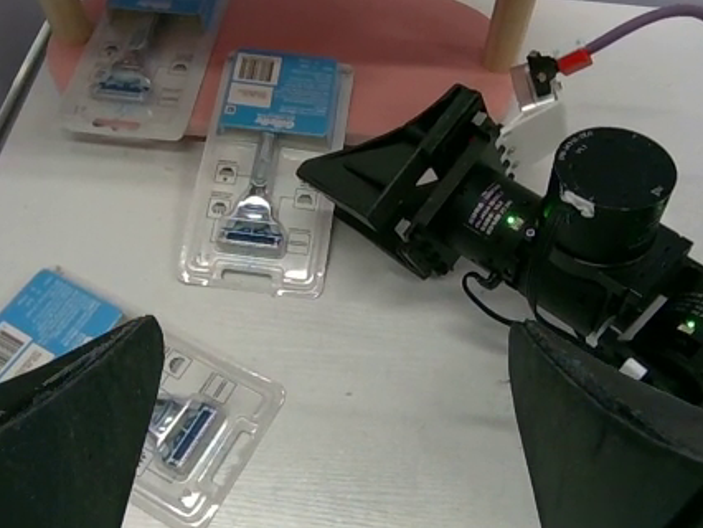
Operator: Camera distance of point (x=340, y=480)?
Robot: Estimated at 39.5 cm.
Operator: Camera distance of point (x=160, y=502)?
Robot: Estimated at 38.3 cm.
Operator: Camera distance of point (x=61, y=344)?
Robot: Estimated at 41.1 cm.
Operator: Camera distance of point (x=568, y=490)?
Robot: Estimated at 10.9 cm.
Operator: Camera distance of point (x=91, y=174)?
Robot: Estimated at 50.7 cm.
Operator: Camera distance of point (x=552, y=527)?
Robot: Estimated at 11.9 cm.
